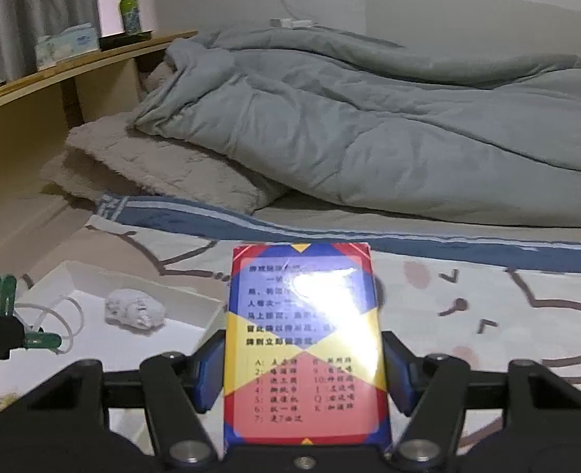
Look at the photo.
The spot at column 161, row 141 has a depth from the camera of 67.2 centimeters.
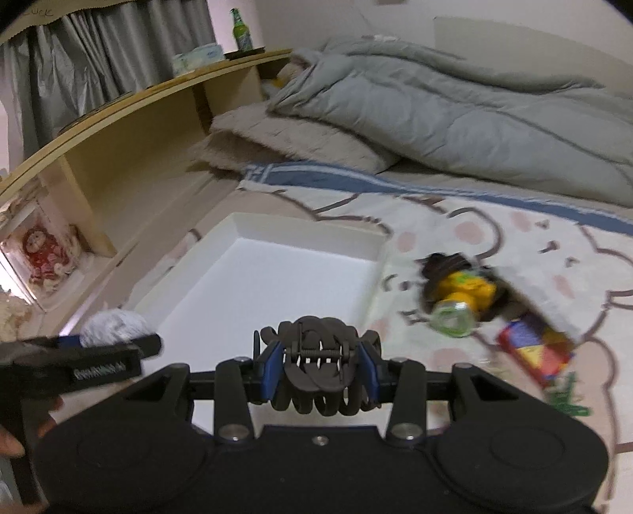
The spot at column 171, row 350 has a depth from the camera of 34.2 centimeters.
